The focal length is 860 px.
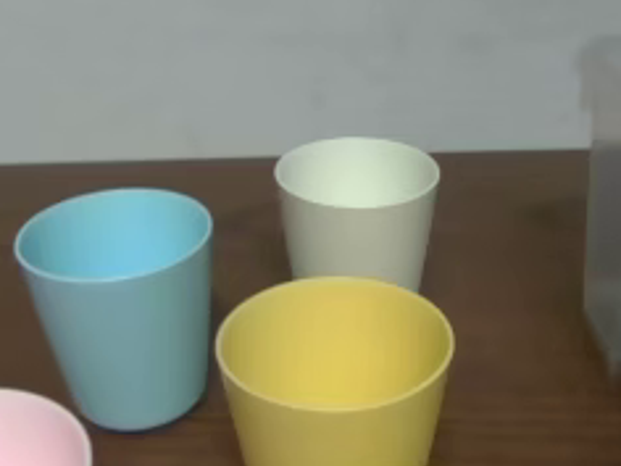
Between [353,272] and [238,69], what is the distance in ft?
0.797

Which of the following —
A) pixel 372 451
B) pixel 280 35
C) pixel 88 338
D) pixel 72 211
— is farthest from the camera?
pixel 280 35

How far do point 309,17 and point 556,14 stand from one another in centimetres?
16.3

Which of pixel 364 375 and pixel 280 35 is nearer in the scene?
pixel 364 375

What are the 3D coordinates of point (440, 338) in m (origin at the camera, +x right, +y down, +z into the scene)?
(0.043, 0.035, 0.279)

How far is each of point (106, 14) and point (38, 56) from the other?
54 mm

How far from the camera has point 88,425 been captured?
1.211ft

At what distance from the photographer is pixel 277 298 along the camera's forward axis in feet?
0.992

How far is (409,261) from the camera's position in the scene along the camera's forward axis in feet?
1.270

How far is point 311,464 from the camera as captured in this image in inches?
10.28

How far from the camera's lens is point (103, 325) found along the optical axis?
12.81 inches

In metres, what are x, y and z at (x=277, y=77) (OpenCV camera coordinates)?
(-0.021, -0.103, 0.582)

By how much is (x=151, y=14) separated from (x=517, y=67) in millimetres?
243

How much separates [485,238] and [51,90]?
302mm

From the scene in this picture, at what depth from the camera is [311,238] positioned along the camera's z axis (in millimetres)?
378

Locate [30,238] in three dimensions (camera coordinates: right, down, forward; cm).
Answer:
(-10.8, 0.2, 34.2)

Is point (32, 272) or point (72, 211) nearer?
point (32, 272)

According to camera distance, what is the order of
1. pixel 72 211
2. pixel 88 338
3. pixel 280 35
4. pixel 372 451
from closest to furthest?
pixel 372 451 < pixel 88 338 < pixel 72 211 < pixel 280 35

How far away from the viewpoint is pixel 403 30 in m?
0.567

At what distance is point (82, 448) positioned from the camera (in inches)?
9.50

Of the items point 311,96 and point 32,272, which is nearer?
point 32,272

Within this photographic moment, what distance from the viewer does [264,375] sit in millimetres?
305

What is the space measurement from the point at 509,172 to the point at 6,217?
327 millimetres
